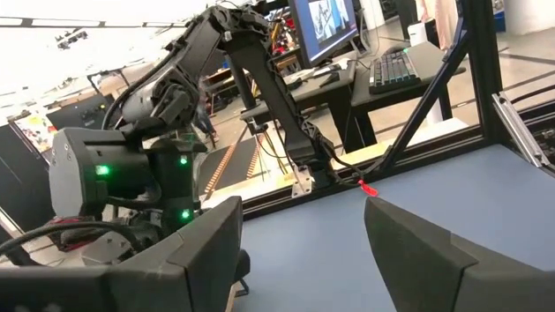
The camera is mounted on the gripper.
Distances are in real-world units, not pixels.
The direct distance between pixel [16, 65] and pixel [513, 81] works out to 547.9 centimeters.
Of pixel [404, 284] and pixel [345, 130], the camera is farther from pixel [345, 130].
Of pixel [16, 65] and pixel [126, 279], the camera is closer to pixel [126, 279].
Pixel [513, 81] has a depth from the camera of 257.4 centimeters.
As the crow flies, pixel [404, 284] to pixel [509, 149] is 62.2 centimeters.
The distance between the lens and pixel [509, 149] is 54.3 centimeters.
